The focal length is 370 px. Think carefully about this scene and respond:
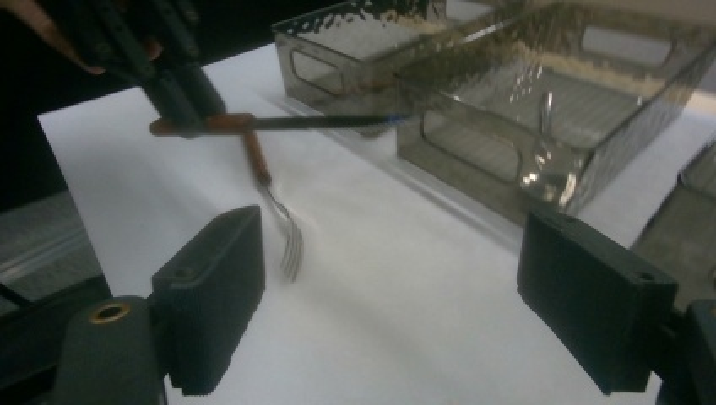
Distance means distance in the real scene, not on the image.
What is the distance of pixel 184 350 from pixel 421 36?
0.573 m

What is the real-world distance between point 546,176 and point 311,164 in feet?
0.625

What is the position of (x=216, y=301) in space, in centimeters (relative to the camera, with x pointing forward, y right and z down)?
(7.0, -2.7, 1.9)

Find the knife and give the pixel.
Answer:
(321,124)

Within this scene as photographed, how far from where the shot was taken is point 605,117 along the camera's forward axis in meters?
0.359

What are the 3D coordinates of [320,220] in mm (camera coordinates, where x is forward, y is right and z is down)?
(278, -28, 13)

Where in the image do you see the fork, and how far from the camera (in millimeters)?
[292, 237], 266 millimeters

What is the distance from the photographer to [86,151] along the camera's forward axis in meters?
0.364

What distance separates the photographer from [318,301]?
227mm

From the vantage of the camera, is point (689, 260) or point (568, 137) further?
point (568, 137)

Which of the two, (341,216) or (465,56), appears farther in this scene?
(465,56)

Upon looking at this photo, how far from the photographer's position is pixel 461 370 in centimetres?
19.1

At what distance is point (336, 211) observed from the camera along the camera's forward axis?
283 mm

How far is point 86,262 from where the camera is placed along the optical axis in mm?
1093

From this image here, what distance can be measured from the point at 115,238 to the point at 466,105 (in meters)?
0.273

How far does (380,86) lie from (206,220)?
18.4 centimetres

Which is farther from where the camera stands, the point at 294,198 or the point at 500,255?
the point at 294,198

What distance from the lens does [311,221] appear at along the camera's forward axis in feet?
0.911

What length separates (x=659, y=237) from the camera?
19.2cm
